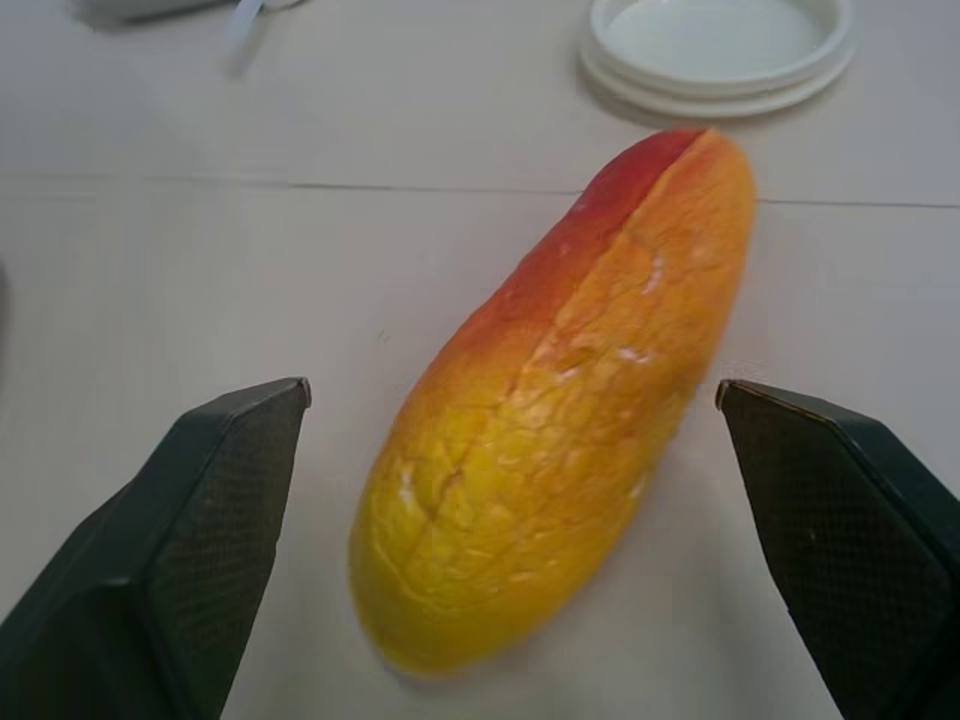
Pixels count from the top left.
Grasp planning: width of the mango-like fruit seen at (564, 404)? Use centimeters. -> Best guess: 4.0 cm.
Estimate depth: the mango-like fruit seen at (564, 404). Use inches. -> Estimated at 3.5 in.
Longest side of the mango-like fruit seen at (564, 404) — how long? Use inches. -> Somewhere around 4.6 in.
